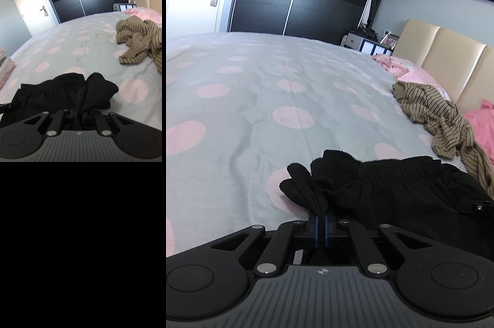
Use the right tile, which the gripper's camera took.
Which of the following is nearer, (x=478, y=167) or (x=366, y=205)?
(x=366, y=205)

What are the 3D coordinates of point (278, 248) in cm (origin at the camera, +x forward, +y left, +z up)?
(7.0, 2.1, -3.5)

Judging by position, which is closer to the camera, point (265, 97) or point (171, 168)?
point (171, 168)

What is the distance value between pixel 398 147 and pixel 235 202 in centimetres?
29.5

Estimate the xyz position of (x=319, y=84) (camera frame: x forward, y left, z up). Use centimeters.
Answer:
(46.9, 2.6, 21.0)

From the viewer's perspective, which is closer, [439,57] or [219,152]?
[219,152]

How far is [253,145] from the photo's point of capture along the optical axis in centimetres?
23.0

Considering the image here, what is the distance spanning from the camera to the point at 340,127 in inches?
12.96

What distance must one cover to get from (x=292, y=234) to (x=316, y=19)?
246.9 cm

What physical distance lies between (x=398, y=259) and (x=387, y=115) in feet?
1.427

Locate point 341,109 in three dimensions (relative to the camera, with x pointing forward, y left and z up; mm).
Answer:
(388, -25, 114)

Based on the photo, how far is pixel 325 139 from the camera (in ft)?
0.940

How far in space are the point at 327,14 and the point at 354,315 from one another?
254.0 cm

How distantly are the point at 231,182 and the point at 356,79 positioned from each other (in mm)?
587

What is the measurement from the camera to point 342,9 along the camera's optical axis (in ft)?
5.697

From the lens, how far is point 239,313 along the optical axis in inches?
1.40

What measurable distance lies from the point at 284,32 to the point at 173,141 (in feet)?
7.496

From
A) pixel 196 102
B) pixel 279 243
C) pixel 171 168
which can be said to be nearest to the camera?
pixel 279 243

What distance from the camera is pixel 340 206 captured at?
0.522 feet

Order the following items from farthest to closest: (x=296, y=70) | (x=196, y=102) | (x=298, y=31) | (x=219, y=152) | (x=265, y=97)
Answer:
(x=298, y=31), (x=296, y=70), (x=265, y=97), (x=196, y=102), (x=219, y=152)

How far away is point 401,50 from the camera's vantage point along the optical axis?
141.3cm

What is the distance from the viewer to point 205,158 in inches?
7.46

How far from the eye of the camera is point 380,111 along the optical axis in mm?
456
